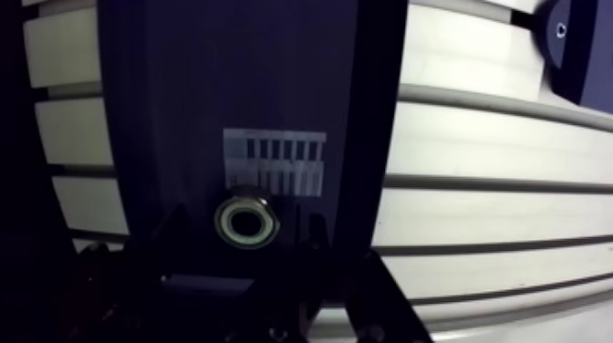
Query: need distance point (587, 158) to point (264, 127)
Use centimetres.
Result: 21.7 cm.
Query: need distance point (77, 106) to point (549, 39)
Use centimetres.
Result: 26.1 cm.
Query: need distance point (585, 133) to point (201, 161)
Use centimetres.
Result: 24.1 cm.
Query: How much distance separates the camera from point (77, 106)? Use centimetres.
Result: 16.4 cm.
Query: What's the camera's distance to point (585, 133)? Use centimetres.
Result: 17.5 cm.
Query: Check whether the distance from the camera to point (587, 158) exceeds 7.9 cm.
Result: Yes.
